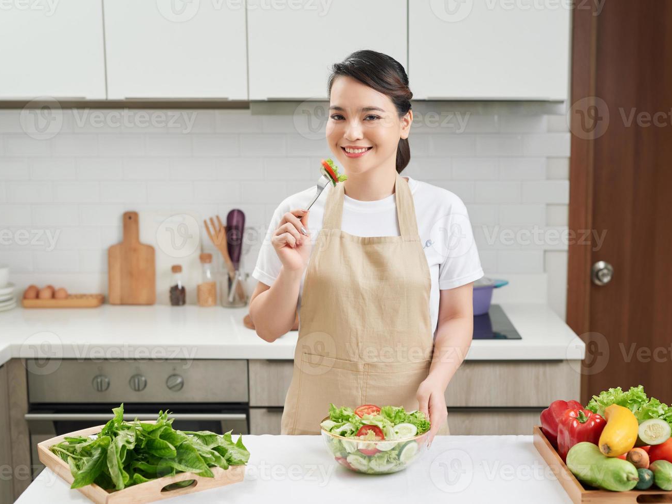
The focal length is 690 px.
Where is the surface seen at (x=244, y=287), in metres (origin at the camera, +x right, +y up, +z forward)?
(-0.38, -0.15, 2.92)

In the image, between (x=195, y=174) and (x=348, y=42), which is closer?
(x=348, y=42)

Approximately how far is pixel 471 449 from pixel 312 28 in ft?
5.34

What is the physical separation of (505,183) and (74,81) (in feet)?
5.68

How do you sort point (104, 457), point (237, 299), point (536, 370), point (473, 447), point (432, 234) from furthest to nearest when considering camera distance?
1. point (237, 299)
2. point (536, 370)
3. point (432, 234)
4. point (473, 447)
5. point (104, 457)

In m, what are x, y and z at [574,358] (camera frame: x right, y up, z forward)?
(0.80, -0.36, 2.30)

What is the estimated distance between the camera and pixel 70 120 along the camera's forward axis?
2.91 metres

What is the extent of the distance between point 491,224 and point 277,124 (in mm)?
994

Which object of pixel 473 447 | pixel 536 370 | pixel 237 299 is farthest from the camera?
pixel 237 299

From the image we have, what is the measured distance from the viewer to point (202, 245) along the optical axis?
118 inches

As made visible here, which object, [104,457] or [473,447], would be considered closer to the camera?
[104,457]

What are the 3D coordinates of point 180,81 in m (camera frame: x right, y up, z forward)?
(-0.56, 0.61, 2.50)

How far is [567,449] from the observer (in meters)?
1.31

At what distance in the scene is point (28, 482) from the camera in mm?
2422

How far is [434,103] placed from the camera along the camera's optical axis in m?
2.66

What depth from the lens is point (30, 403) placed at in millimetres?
2397

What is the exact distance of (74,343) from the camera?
7.72 ft

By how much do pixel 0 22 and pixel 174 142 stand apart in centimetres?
76

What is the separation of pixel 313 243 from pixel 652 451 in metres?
0.94

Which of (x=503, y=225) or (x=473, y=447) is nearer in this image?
(x=473, y=447)

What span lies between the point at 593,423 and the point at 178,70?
6.17ft

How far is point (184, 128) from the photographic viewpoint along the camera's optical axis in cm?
291

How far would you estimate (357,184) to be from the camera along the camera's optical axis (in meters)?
1.80
